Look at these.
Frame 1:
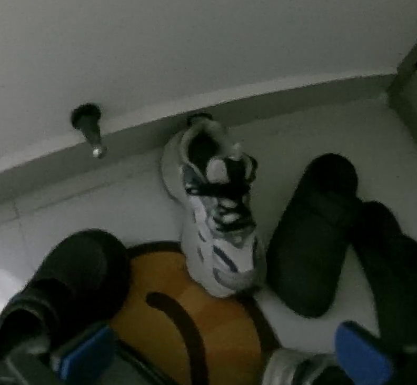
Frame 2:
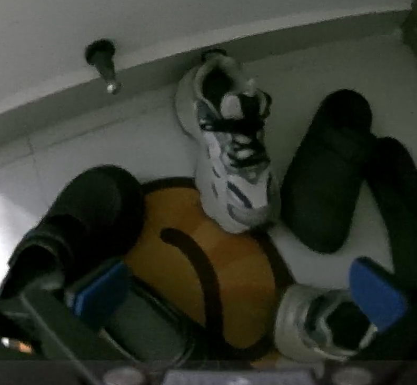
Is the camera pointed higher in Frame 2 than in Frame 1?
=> No.
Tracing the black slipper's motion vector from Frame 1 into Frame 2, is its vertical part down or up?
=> Up.
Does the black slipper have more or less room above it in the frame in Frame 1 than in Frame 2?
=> More.
